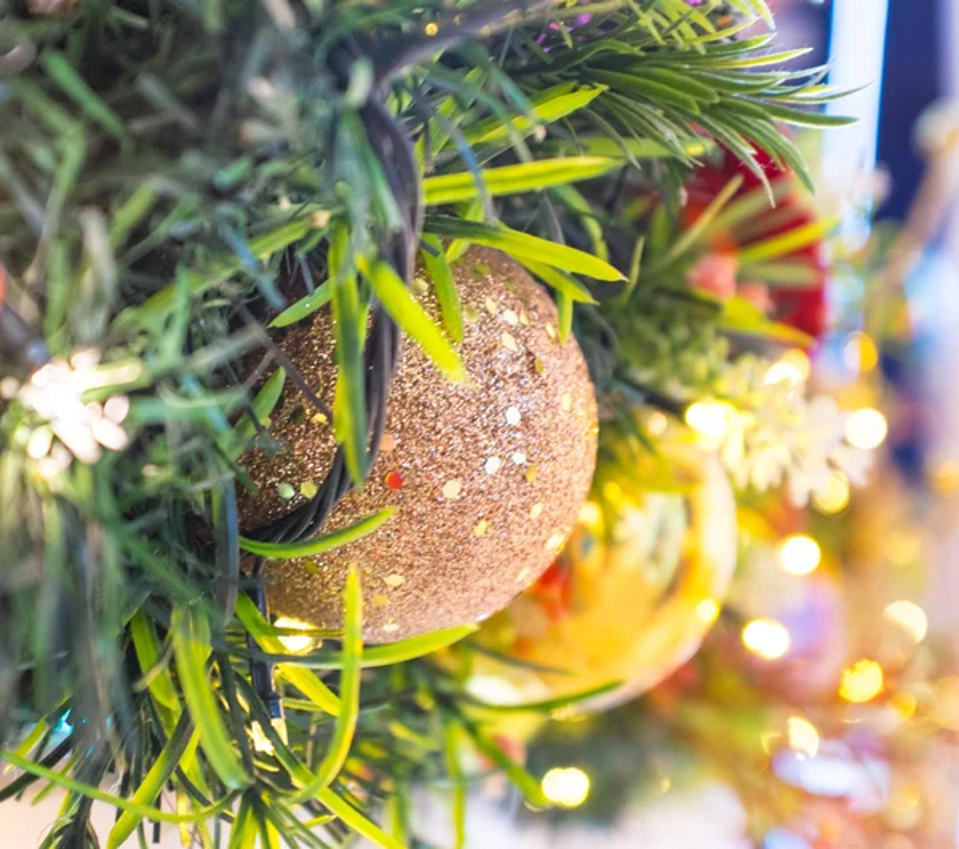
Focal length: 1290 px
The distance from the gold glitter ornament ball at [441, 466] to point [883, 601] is 278 mm.
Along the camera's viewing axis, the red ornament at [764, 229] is 338 mm out.
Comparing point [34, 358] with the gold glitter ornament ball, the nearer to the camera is point [34, 358].
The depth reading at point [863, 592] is 447 mm.
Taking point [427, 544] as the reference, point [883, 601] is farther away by 228 mm.
